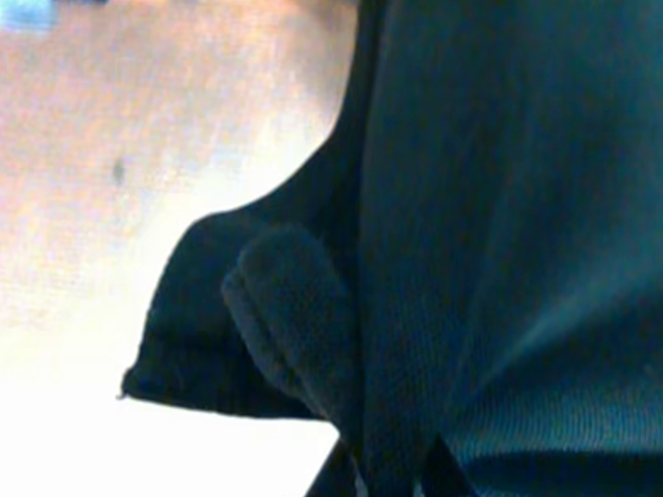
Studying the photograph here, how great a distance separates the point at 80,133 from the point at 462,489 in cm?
19.8

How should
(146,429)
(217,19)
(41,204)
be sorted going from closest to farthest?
1. (217,19)
2. (41,204)
3. (146,429)

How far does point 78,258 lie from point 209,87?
0.09m

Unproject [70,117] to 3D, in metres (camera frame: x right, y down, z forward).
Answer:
(-0.096, -0.048, 0.215)

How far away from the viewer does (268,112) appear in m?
0.21

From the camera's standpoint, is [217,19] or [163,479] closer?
[217,19]

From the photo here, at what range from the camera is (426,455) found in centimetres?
7.8

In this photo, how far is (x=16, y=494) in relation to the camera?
0.26 meters

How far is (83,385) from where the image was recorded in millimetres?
242

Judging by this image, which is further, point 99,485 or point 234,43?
point 99,485

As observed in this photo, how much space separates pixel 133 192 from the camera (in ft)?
0.72

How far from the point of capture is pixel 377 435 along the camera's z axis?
0.262 ft

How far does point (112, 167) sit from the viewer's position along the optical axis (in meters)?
0.22

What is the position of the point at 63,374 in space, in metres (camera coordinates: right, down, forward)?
(-0.111, 0.052, 0.241)

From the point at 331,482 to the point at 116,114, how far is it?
0.18 metres

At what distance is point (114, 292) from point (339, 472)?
0.589 feet

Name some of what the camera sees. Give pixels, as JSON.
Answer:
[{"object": "fabric", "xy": [658, 206]}]

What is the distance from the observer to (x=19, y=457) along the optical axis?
0.25 meters
